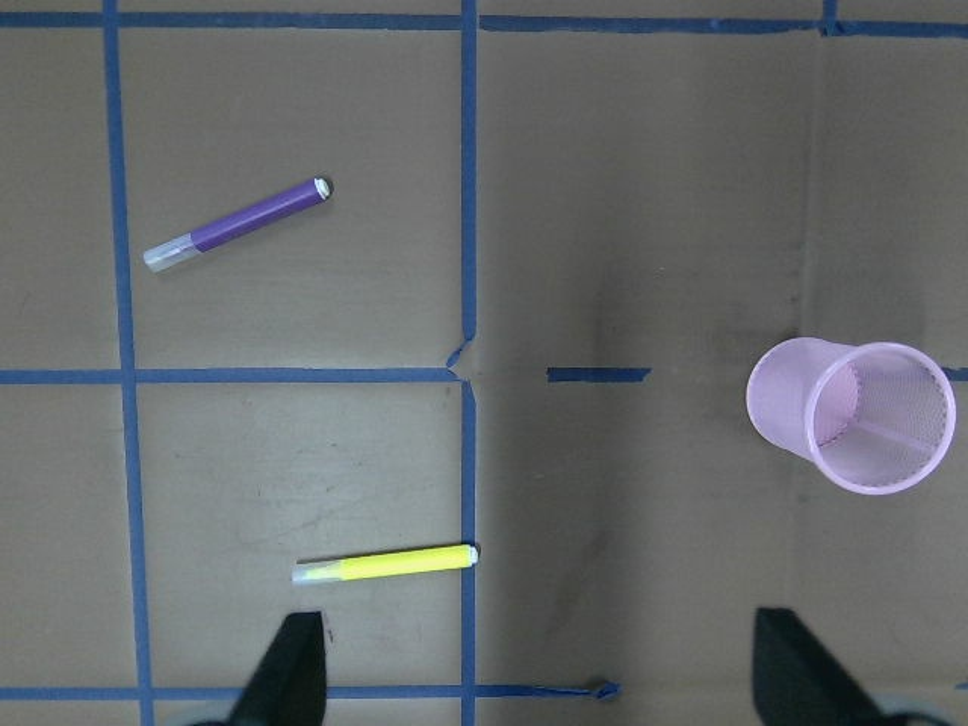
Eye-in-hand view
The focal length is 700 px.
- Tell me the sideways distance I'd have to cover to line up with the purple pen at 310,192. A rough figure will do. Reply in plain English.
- Compared with the fingertips, the purple pen at 310,192 sits off to the side by 5 inches left.
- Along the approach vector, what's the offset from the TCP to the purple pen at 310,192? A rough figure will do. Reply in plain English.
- Ignoring sideways offset, the purple pen at 310,192 is ahead of the fingertips along the gripper's axis by 13 inches.
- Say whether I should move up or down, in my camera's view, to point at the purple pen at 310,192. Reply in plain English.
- For the fingers to point right at the purple pen at 310,192, the wrist-cam view says move up.
